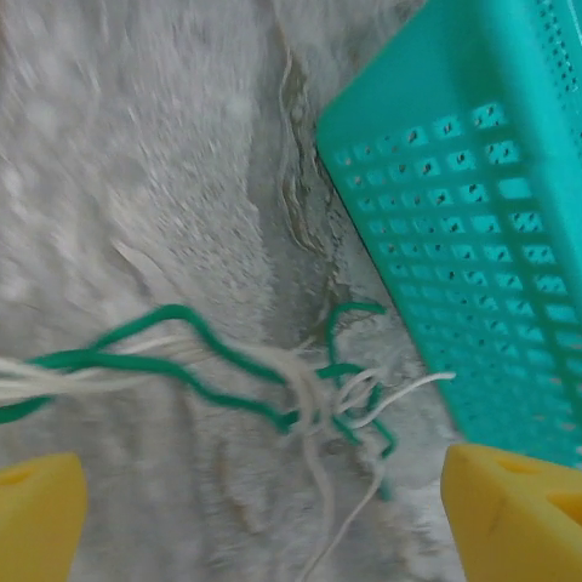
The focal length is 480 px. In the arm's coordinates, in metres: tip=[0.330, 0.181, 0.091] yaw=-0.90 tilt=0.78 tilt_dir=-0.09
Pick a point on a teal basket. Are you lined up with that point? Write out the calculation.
Teal basket: pixel (498, 217)
Where the gripper would land, going straight down: (135, 421)
Offset right in the picture ≈ 0.077 m
Offset up in the picture ≈ 0.059 m
Picture right, in the arm's axes = (cos(yaw), sin(yaw)) = (cos(-0.90), sin(-0.90)) = (0.622, -0.783)
Picture up, in the arm's axes = (-sin(yaw), cos(yaw)) = (0.783, 0.622)
Move = offset right × picture right + offset up × picture up = 0.077 × (0.622, -0.783) + 0.059 × (0.783, 0.622) = (0.094, -0.024) m
New position = tip + move = (0.330, 0.181) + (0.094, -0.024) = (0.424, 0.157) m
Length of the move = √(0.094² + (-0.024)²) = 0.097 m
Lined up (within 0.02 m)? 0.097 ≥ 0.02, so no
